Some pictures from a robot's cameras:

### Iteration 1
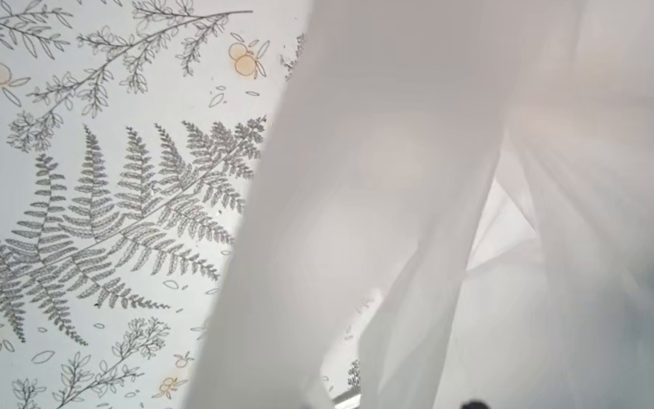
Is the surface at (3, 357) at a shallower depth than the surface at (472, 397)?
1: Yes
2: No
1

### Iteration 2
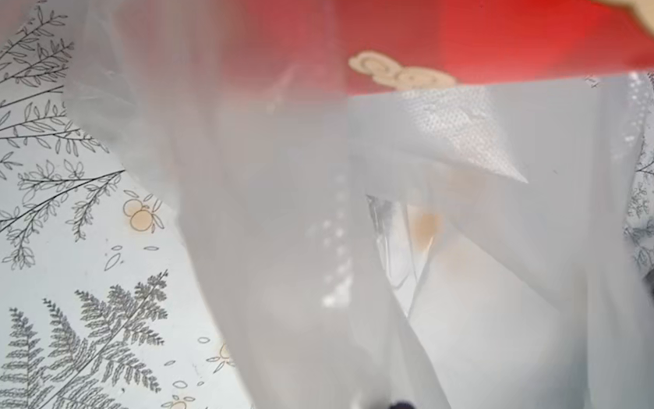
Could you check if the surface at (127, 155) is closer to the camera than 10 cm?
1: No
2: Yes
1
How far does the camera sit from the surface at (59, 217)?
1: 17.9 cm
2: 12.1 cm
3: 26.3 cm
3
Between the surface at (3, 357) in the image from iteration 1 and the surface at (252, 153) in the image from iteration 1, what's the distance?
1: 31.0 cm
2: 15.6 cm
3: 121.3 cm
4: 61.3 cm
2
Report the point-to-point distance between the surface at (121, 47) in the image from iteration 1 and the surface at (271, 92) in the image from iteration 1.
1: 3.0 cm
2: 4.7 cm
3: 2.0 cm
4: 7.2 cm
4
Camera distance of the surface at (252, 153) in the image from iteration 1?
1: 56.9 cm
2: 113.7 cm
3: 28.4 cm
3
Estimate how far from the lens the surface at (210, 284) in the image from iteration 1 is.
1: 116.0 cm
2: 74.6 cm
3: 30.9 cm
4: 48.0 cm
3
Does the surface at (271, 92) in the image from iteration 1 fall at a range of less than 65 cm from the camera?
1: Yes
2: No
1
